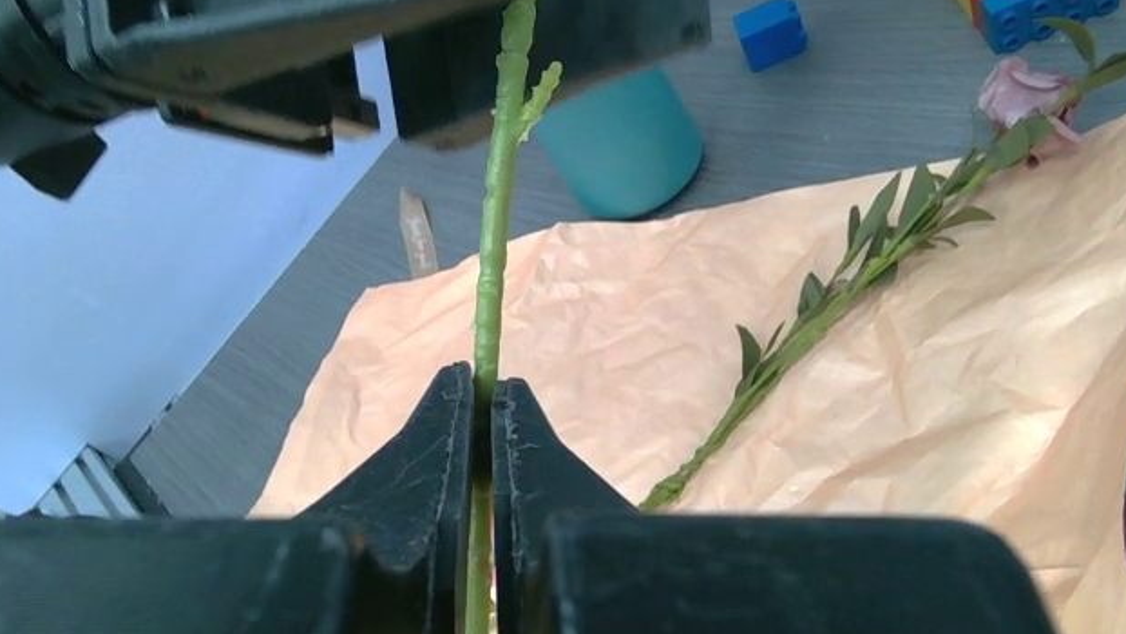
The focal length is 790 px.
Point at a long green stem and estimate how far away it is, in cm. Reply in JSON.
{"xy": [502, 176], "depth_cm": 13.8}
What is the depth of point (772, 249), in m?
0.469
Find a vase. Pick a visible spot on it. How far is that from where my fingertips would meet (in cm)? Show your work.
Where the fingertips would meet: at (482, 394), depth ~ 14.9 cm
Vase: at (623, 140), depth ~ 50.6 cm
Ahead = object depth - fingertip depth = 50.6 - 14.9 = 35.7 cm
Right of the fingertips ~ 8.4 cm
Down from the fingertips ~ -12.3 cm
Distance = sqrt(ahead**2 + right**2 + down**2) = sqrt(35.7**2 + 8.4**2 + (-12.3)**2) = 38.7 cm
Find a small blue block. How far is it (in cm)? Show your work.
Position in the image: (772, 31)
Edge pixels: (741, 45), (801, 21)
Apparent size = sqrt((801 - 741)**2 + (45 - 21)**2) = 65 px
True size ~ 4.4 cm
Distance = focal length * true size / apparent size = 790 * 4.4 / 65 = 53.5 cm
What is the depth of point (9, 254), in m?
0.697
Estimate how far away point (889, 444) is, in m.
0.359
